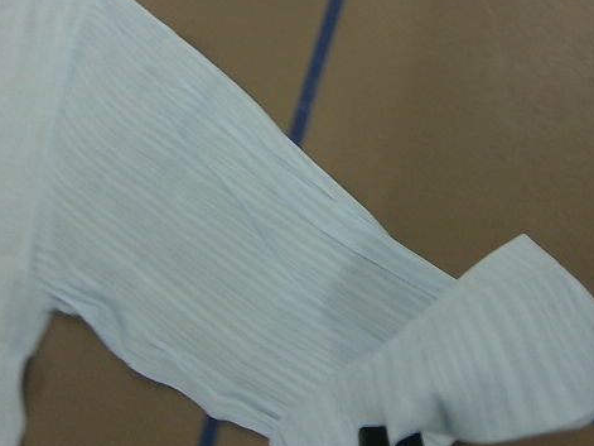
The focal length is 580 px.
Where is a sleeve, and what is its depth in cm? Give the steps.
Location: (213, 255)
Endpoints: (100, 335), (280, 132)
Size in the image = √((280 − 100)² + (335 − 132)²) = 271 px
Physical size ≈ 15.9 cm
Distance = focal length × physical size / size in the image = 580 × 15.9 / 271 = 34.0 cm
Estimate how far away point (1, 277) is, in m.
0.354
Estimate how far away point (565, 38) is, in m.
0.328
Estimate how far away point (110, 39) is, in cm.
39.1
